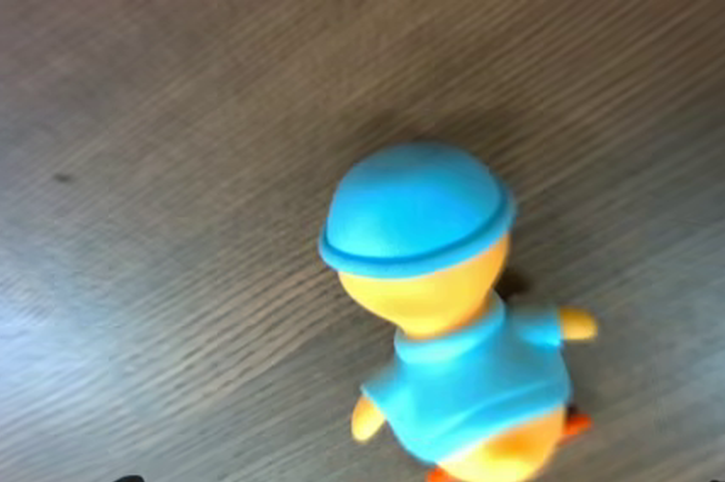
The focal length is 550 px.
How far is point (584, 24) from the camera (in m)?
0.171
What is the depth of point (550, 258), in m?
0.189
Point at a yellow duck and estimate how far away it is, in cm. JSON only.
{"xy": [471, 391], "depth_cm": 15.3}
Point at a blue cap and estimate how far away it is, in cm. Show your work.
Position in the image: (421, 211)
Opposite edges: (330, 210), (515, 210)
Apparent size = 515 - 330 = 185 px
Actual size ≈ 5.0 cm
Distance = focal length × actual size / apparent size = 550 × 5.0 / 185 = 14.9 cm
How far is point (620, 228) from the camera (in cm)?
18.7
